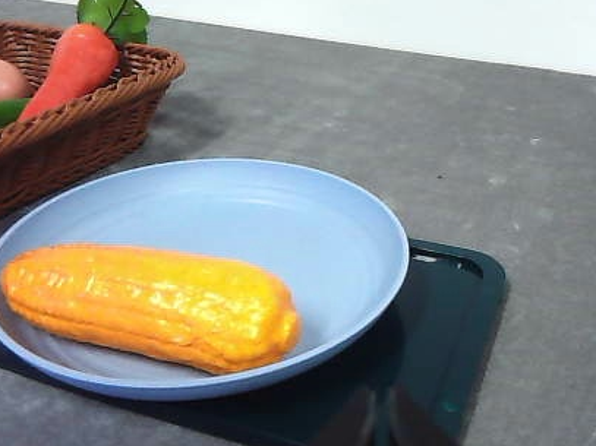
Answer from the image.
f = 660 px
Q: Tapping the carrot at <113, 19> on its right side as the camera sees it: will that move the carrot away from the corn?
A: Yes.
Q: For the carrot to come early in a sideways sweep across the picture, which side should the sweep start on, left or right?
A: Left.
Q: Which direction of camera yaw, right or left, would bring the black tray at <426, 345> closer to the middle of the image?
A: Right.
